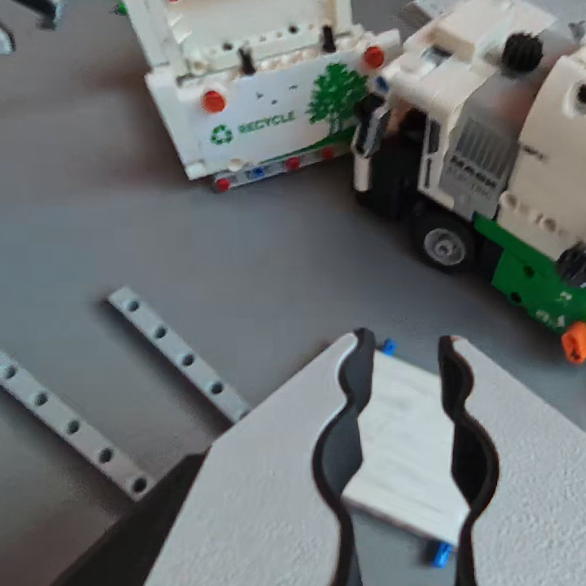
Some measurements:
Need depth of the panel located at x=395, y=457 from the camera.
192 millimetres or so.
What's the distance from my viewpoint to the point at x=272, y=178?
Roughly 284 millimetres from the viewpoint.
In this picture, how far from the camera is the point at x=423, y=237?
The depth is 238 millimetres.
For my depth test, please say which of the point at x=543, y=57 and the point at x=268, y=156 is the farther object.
The point at x=268, y=156 is the more distant one.
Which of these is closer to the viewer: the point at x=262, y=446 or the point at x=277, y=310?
The point at x=262, y=446, by the look of it.
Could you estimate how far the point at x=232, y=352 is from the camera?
231 millimetres from the camera.
